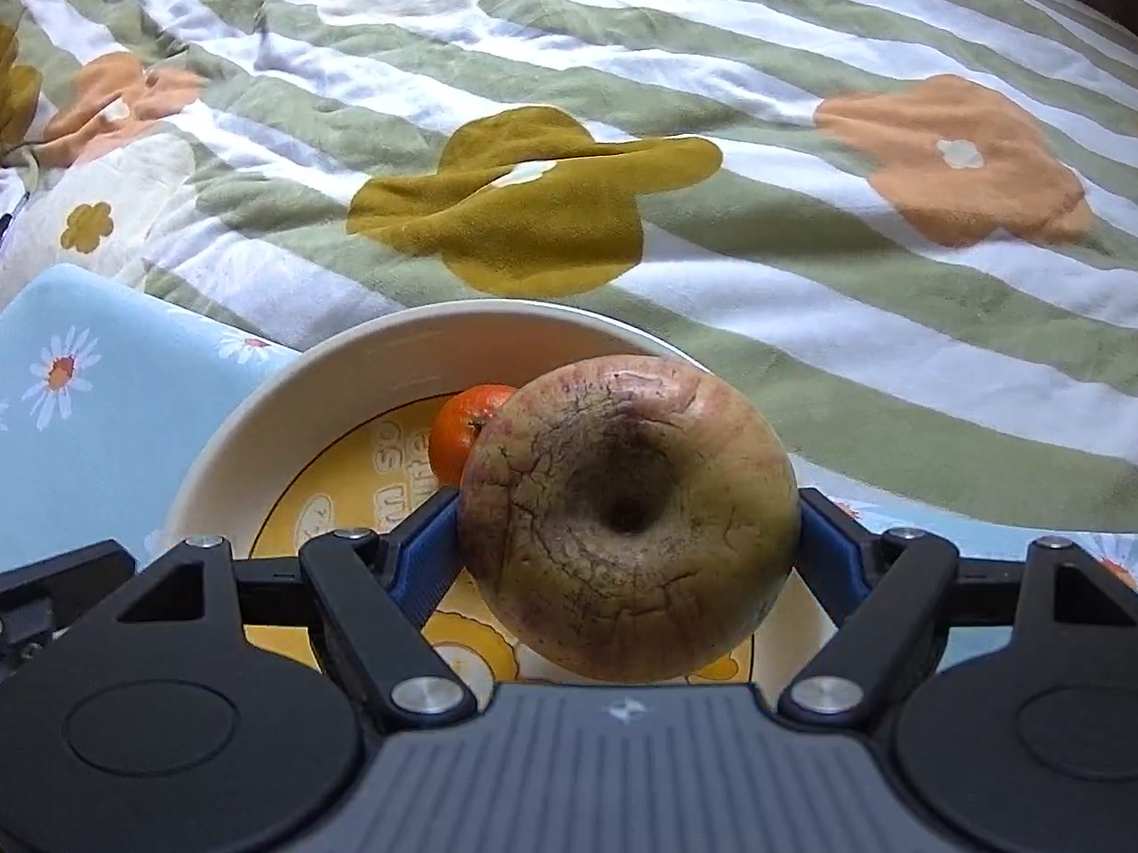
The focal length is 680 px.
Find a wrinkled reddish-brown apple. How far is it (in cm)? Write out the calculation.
Location: (628, 498)
Opposite edges: (499, 412), (760, 620)
Size in pixels = √((760 - 499)² + (620 - 412)²) = 334 px
Real size ≈ 6.0 cm
Depth = focal length × real size / size in pixels = 680 × 6.0 / 334 = 12.2 cm
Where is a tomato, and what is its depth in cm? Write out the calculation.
Location: (445, 440)
Opposite edges: (433, 471), (487, 384)
Size in pixels = √((487 - 433)² + (471 - 384)²) = 102 px
Real size ≈ 3.1 cm
Depth = focal length × real size / size in pixels = 680 × 3.1 / 102 = 20.7 cm
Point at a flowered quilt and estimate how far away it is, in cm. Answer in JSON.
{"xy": [299, 91], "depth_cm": 66.2}
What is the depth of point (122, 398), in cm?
23.4
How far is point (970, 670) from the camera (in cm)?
5.6
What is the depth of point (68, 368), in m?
0.241
